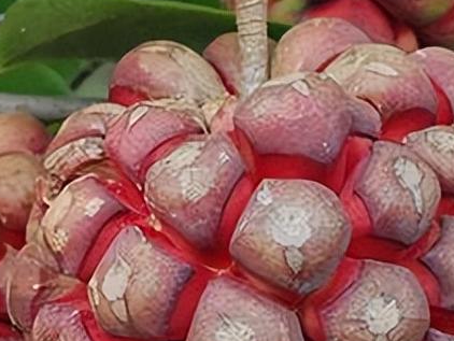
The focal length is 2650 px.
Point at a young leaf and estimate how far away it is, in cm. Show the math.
Pixel: (101, 26)
Opposite edges: (0, 31), (274, 31)
Span in the image = 274 − 0 = 274 px
Physical span ≈ 4.8 cm
Distance from the camera = focal length × physical span ÷ span in the image = 2650 × 4.8 ÷ 274 = 46.4 cm
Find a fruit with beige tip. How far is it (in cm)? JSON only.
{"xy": [287, 293], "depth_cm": 38.5}
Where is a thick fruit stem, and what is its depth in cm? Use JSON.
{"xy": [251, 20], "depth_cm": 42.3}
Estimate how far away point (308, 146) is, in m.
0.387
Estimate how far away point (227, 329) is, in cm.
38.3
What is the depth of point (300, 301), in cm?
38.9
